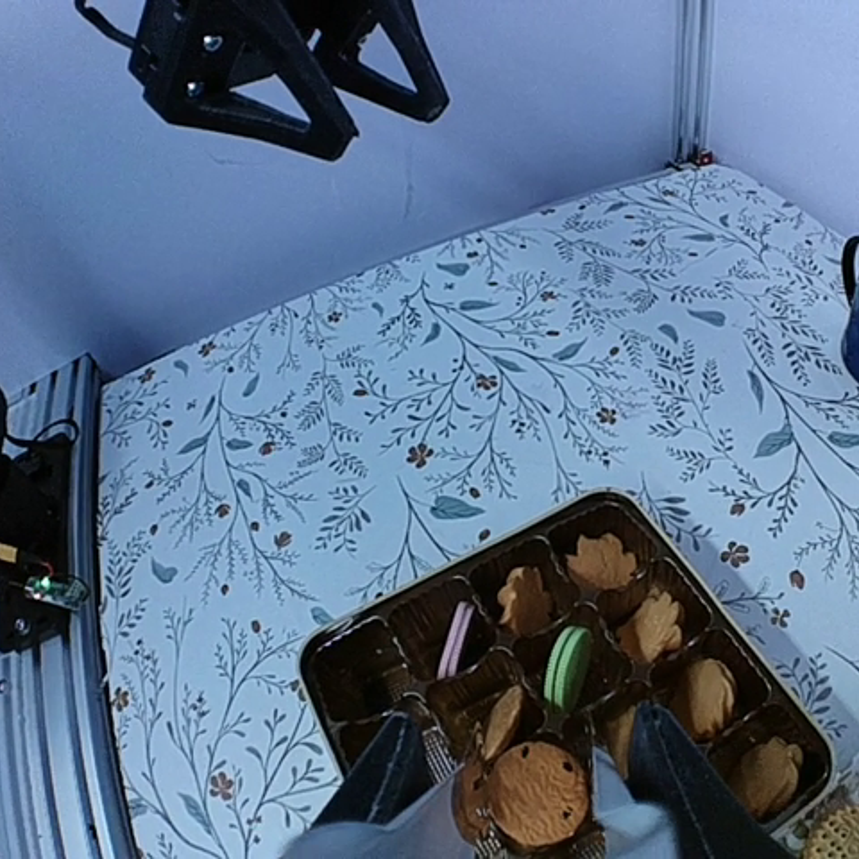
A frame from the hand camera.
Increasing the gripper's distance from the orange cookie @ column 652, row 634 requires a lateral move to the left.
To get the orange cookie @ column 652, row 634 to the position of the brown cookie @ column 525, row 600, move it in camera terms 0.059 m left, 0.014 m up and 0.015 m forward.
